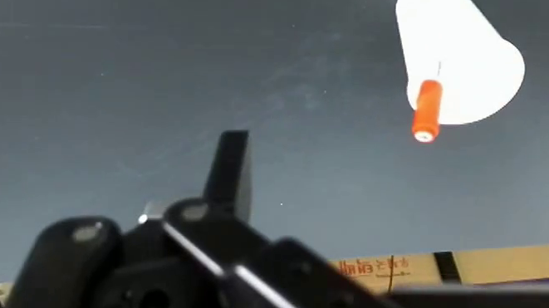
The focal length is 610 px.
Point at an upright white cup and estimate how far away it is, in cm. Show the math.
Pixel: (458, 45)
Edges: (405, 63), (513, 45)
Size in the image = √((513 - 405)² + (63 - 45)²) = 109 px
Real size ≈ 8.9 cm
Depth = focal length × real size / size in the image = 610 × 8.9 / 109 = 49.8 cm
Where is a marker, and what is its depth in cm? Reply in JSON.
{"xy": [428, 110], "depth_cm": 46.5}
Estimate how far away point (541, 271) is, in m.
1.939
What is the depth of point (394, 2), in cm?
54.6
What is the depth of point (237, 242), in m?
0.105
